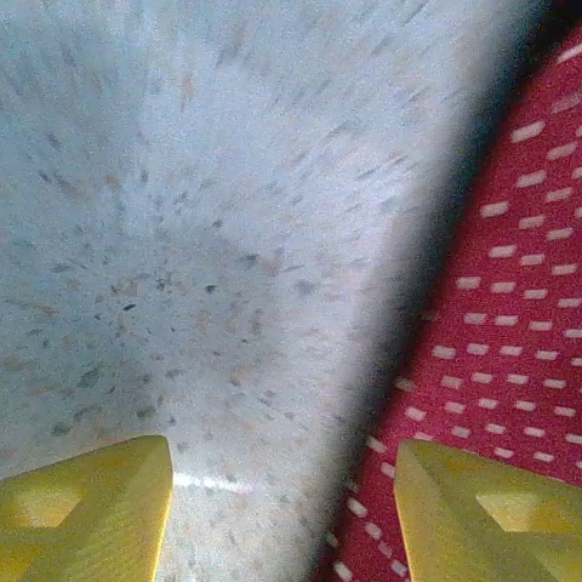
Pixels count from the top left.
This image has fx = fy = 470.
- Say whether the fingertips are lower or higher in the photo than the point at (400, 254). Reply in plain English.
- The fingertips are lower in the photo.
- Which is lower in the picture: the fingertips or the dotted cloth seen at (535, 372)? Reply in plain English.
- In the picture, the fingertips appear lower than the dotted cloth seen at (535, 372).
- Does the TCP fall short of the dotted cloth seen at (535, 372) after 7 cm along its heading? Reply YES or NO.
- NO
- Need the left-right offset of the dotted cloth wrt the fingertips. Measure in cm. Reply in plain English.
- The side-to-side move that centers the gripper on the dotted cloth is 7.5 cm right.
